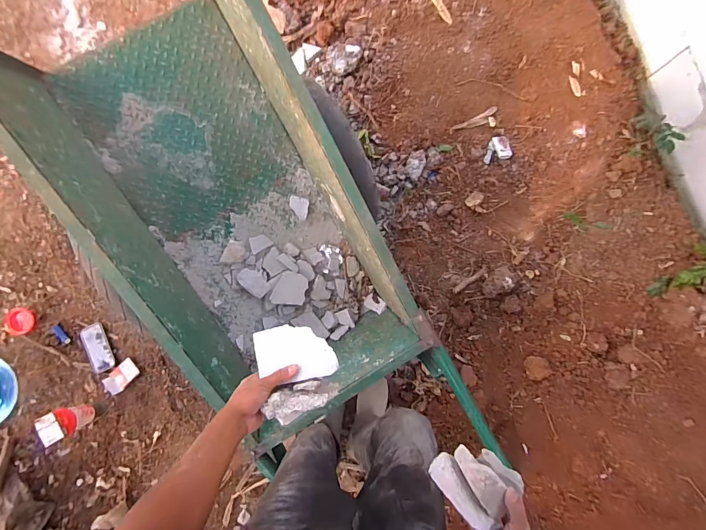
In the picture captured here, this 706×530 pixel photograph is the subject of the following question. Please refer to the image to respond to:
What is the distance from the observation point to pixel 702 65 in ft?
3.768

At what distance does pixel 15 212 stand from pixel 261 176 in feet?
3.269

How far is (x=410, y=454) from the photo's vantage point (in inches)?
28.29

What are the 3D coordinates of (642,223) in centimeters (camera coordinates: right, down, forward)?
(89.9, -12.8, 119.3)

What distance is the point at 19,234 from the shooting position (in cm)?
137.7

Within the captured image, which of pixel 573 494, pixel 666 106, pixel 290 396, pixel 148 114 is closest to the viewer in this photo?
pixel 290 396

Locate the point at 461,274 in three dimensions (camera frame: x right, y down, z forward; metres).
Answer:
(0.371, 0.033, 1.311)

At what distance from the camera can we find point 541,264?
1250 mm

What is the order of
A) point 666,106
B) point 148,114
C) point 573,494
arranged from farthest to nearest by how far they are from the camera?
1. point 666,106
2. point 573,494
3. point 148,114

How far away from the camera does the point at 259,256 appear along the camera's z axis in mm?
1167

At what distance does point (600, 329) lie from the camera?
1.186 meters

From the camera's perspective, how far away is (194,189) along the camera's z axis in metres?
1.085

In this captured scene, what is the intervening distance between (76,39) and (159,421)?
144.1 centimetres

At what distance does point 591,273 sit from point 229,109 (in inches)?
47.33

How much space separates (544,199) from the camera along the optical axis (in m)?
1.271

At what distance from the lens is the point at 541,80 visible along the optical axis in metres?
1.260

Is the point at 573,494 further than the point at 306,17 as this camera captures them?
No

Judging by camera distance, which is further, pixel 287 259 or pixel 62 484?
pixel 62 484

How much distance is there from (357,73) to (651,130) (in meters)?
0.964

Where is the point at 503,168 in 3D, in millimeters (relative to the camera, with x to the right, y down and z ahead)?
(504, -322, 1294)

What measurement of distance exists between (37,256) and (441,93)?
5.077 feet

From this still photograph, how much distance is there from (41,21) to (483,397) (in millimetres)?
2105
